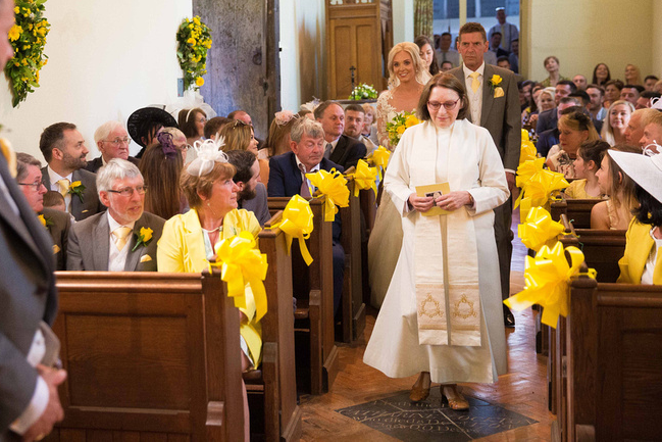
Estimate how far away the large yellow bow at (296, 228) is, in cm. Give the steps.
Opposite edges: (307, 200), (306, 264)
Real size ≈ 29.5 cm
Size in the image = sqrt((307 - 306)^2 + (264 - 200)^2) = 64 px
Focal length ≈ 780 px
Distance from the camera = focal length * real size / size in the image = 780 * 29.5 / 64 = 359.5 cm
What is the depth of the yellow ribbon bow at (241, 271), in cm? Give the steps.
Opposite edges: (225, 238), (258, 321)
Real size ≈ 30.7 cm
Size in the image = sqrt((258 - 225)^2 + (321 - 238)^2) = 89 px
Distance from the camera = focal length * real size / size in the image = 780 * 30.7 / 89 = 269.1 cm
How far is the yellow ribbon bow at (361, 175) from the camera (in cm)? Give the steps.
Opposite edges: (357, 162), (357, 195)
Real size ≈ 22.5 cm
Size in the image = 195 - 162 = 33 px
Distance from the camera = focal length * real size / size in the image = 780 * 22.5 / 33 = 531.8 cm
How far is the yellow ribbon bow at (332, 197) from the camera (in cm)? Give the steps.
Opposite edges: (312, 172), (333, 220)
Real size ≈ 30.6 cm
Size in the image = sqrt((333 - 312)^2 + (220 - 172)^2) = 52 px
Distance from the camera = focal length * real size / size in the image = 780 * 30.6 / 52 = 459.0 cm
